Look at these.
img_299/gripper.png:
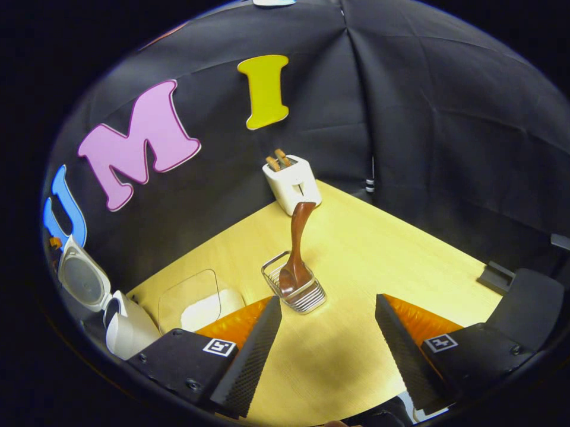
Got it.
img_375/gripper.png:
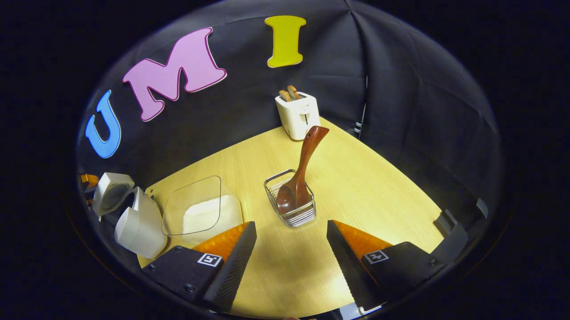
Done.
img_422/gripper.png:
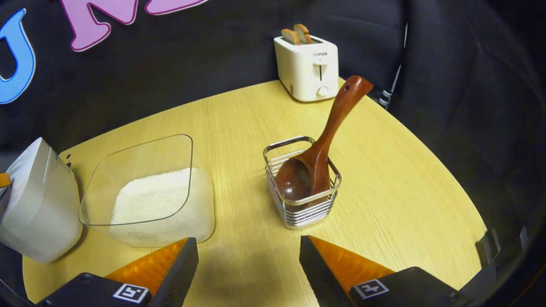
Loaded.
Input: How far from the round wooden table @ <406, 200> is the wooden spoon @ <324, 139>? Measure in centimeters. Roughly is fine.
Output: 20 centimetres
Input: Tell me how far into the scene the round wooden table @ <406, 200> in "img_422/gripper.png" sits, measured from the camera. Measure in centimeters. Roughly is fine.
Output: 28 centimetres
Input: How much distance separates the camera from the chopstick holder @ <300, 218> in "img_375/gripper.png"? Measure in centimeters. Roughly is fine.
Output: 25 centimetres
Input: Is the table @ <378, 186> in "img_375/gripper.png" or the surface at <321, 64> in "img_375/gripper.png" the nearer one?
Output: the table @ <378, 186> in "img_375/gripper.png"
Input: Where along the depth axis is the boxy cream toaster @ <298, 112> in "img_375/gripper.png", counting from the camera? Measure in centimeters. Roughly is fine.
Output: 44 centimetres
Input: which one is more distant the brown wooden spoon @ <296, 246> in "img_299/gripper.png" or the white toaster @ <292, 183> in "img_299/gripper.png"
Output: the white toaster
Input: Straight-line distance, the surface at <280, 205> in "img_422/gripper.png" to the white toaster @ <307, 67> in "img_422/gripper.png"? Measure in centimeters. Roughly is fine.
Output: 36 centimetres
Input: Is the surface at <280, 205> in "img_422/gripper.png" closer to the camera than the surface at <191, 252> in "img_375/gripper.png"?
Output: no
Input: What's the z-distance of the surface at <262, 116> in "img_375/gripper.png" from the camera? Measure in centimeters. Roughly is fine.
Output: 59 centimetres
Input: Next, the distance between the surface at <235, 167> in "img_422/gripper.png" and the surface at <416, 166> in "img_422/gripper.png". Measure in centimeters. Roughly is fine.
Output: 36 centimetres
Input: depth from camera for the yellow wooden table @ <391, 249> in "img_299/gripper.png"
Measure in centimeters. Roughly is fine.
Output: 36 centimetres
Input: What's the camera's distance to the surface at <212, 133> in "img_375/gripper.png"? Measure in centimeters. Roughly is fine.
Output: 54 centimetres
